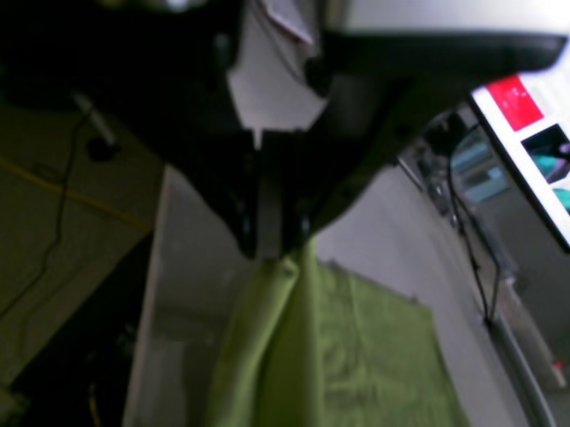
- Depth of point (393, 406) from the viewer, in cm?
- Around 24.5 cm.
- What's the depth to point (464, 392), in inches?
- Around 14.2 in.
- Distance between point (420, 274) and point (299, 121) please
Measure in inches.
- Around 11.4 in.
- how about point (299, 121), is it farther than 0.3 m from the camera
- Yes.
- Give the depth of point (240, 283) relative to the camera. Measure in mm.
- Around 180 mm.
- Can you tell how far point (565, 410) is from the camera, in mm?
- Around 530 mm.
